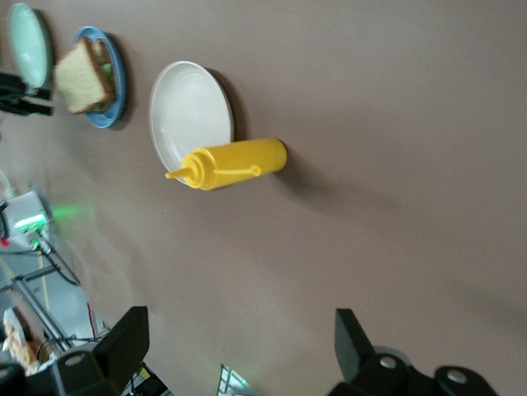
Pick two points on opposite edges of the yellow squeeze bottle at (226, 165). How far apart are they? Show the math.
Physical size ≈ 4.4 cm
Edges: (223, 145), (229, 184)
Size in the image = √((229 - 223)² + (184 - 145)²) = 39 px
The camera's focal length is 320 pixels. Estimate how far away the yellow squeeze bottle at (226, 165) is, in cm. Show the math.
Depth = focal length × physical size / size in the image = 320 × 4.4 / 39 = 36.1 cm
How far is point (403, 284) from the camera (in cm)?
38.1
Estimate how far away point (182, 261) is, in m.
0.66
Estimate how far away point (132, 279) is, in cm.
82.0
